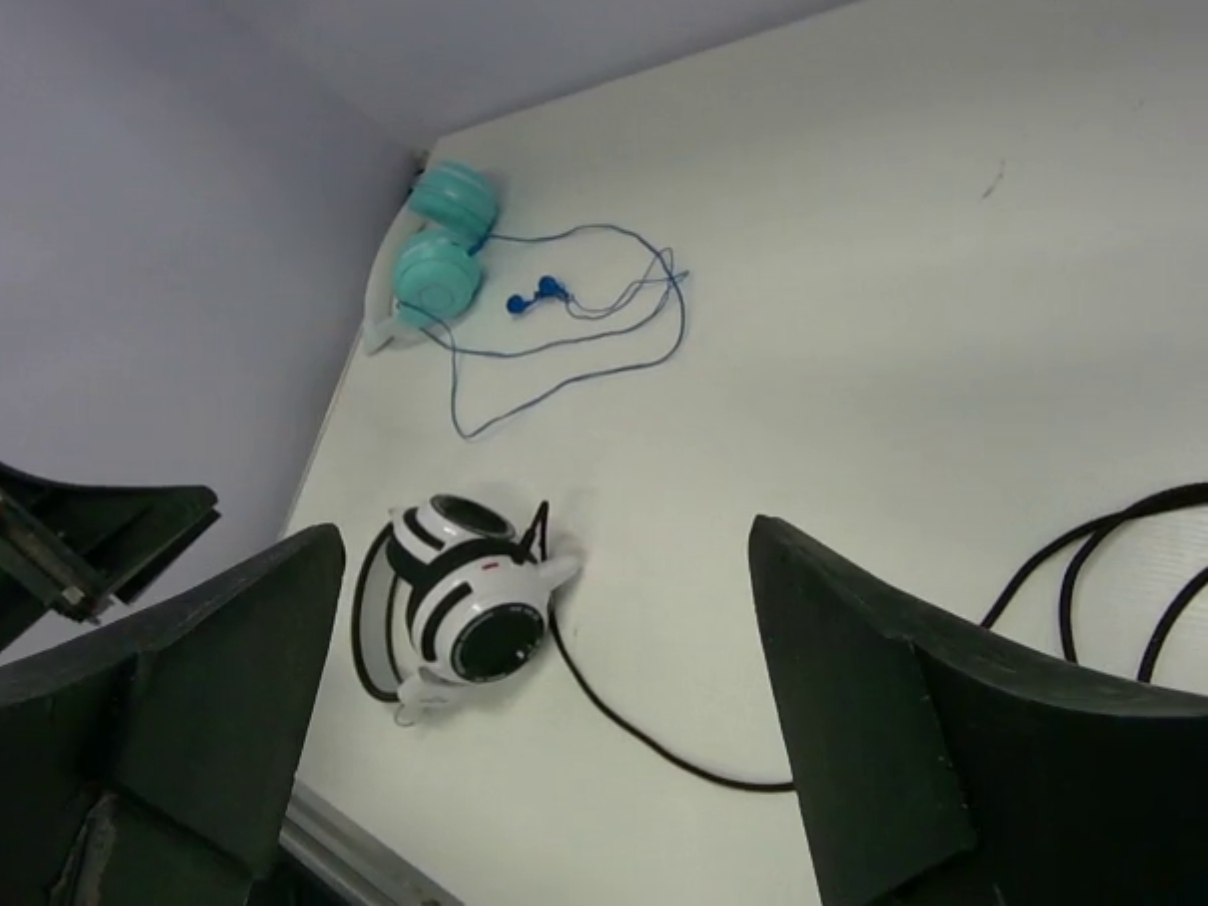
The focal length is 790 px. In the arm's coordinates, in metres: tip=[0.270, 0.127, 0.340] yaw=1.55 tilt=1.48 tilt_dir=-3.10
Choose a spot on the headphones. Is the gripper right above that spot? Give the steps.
Headphones: at (470, 625)
Where the gripper would land: (998, 770)
Offset right in the image ≈ -0.260 m
Offset up in the image ≈ 0.107 m
Image right, in the arm's axes = (cos(yaw), sin(yaw)) = (cos(1.55), sin(1.55)) = (0.021, 1.000)
Image up, in the arm's axes = (-sin(yaw), cos(yaw)) = (-1.000, 0.021)
Move = offset right × image right + offset up × image up = -0.260 × (0.021, 1.000) + 0.107 × (-1.000, 0.021) = (-0.112, -0.258) m
Target = tip + move = (0.270, 0.127) + (-0.112, -0.258) = (0.158, -0.131) m
Distance to move = √((-0.112)² + (-0.258)²) = 0.281 m
Lined up (within 0.02 m)? 0.281 ≥ 0.02, so no
